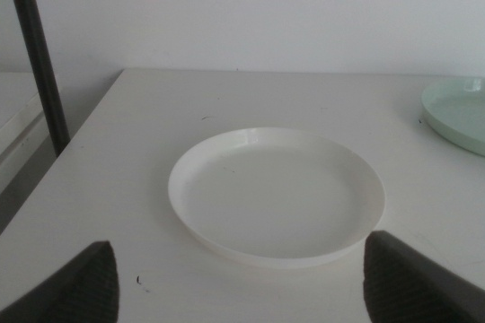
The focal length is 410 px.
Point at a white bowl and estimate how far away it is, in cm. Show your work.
Pixel: (276, 196)
Edge pixels: (169, 198), (384, 198)
Span in pixels = 384 - 169 = 215 px
Physical span: about 18.8 cm
Distance = focal length * physical span / span in pixels = 410 * 18.8 / 215 = 35.9 cm
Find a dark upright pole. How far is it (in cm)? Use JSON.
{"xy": [42, 76], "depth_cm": 42.7}
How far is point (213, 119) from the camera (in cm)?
51.4
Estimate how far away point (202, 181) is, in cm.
40.0
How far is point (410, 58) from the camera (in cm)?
60.3
